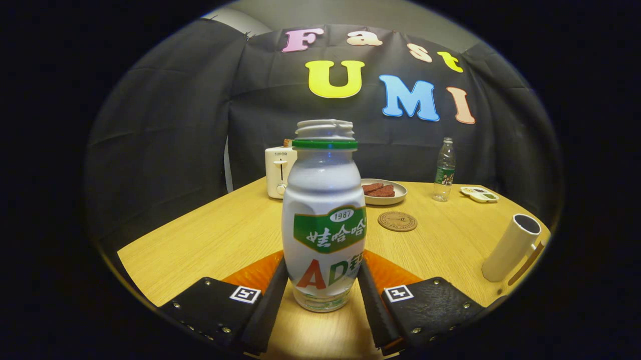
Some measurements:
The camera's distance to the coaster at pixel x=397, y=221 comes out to 32 centimeters.
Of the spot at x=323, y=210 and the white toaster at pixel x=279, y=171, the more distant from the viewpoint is the white toaster at pixel x=279, y=171.
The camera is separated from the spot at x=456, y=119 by 62 centimeters.
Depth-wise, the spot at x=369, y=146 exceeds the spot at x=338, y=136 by 64 centimeters.
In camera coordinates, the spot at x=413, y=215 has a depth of 35 centimeters.
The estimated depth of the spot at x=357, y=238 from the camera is 10 centimeters.
